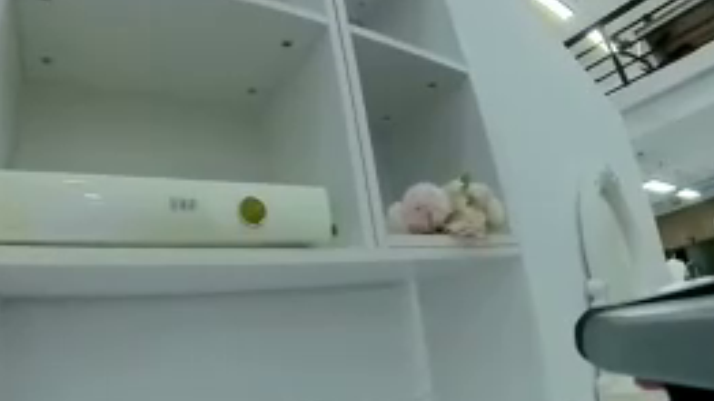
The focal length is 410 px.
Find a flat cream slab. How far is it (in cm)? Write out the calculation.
Location: (153, 211)
Edge pixels: (151, 245), (153, 177)
Apparent size = √((153 - 151)² + (245 - 177)²) = 68 px
Physical size ≈ 5.8 cm
Depth = focal length · physical size / apparent size = 410 · 5.8 / 68 = 35.0 cm
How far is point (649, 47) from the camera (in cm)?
330.2
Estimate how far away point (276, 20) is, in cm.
50.3
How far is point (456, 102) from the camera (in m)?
0.673
